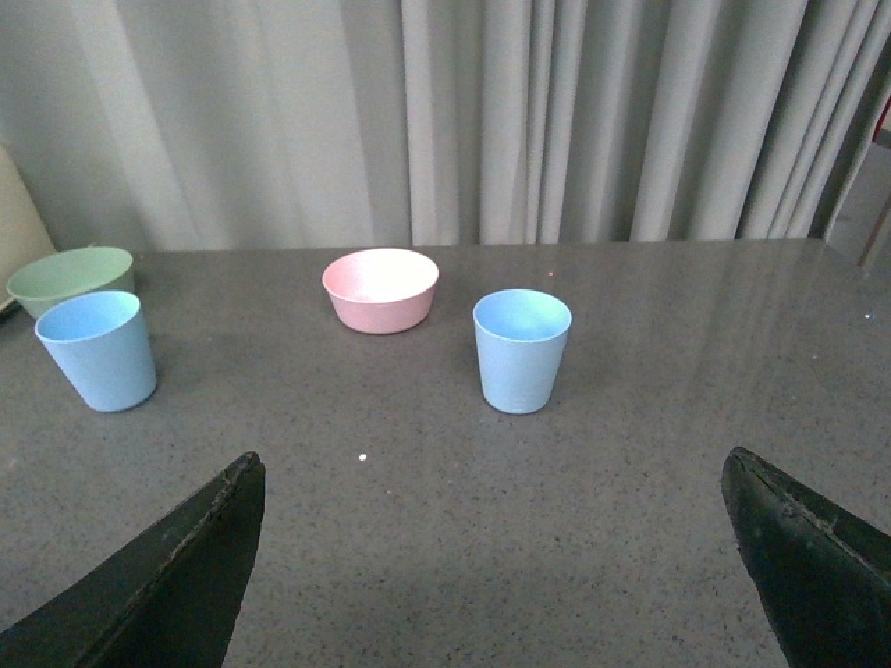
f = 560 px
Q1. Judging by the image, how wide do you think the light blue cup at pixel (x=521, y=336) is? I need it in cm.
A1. 6.5 centimeters

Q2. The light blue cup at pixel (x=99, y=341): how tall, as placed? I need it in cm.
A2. It's 8.0 centimeters tall.

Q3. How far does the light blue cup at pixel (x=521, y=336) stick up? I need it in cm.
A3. Its top is 8.0 centimeters up.

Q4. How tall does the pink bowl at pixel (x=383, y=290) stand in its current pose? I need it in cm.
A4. It's 4.4 centimeters tall.

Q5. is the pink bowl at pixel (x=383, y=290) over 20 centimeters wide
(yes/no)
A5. No.

